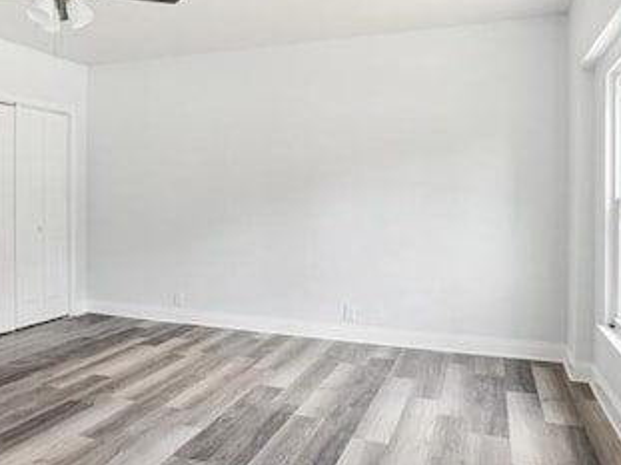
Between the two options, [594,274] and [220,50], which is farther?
[220,50]

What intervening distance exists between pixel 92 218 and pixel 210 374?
268 cm

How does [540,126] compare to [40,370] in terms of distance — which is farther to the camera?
[540,126]

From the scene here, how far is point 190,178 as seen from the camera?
5776 mm

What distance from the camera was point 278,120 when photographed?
18.1 ft

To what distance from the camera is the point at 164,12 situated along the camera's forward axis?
4338mm

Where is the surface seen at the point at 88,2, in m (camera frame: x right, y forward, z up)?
(-1.59, 4.04, 1.65)

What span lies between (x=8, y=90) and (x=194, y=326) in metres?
2.79

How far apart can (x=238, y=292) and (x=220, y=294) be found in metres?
0.19

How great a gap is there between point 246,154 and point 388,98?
1.35 m

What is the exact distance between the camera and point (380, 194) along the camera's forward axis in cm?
532

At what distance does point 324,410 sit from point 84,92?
166 inches

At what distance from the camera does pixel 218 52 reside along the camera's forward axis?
5.63m

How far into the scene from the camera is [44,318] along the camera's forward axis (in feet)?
18.3

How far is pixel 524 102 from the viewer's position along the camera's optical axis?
198 inches

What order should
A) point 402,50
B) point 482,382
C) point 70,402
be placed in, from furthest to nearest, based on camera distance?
1. point 402,50
2. point 482,382
3. point 70,402

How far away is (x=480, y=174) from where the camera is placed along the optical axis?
513 centimetres

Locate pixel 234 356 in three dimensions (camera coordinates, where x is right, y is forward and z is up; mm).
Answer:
(-622, 4763, -970)

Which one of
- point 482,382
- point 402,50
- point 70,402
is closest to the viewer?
point 70,402

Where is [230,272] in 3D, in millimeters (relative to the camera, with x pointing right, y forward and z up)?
(-784, 5710, -375)

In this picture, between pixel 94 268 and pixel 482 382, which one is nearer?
pixel 482 382

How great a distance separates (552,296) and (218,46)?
344cm

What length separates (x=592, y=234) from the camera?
4.51 meters
